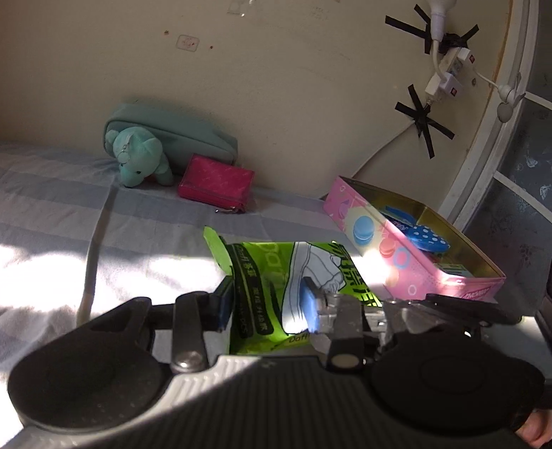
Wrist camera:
- Point to the striped bed sheet, then give the depth in centimetres.
= (44, 213), 20 cm
- what depth is the pink tin box at (409, 252) at
Use centimetres. Digits only.
= 29
- At which pixel can you see the magenta wallet, and how far away, in centimetres?
= (218, 182), 35 cm
- Is it the surface at (374, 315) or the surface at (178, 287) that's farther from the camera?
= surface at (178, 287)
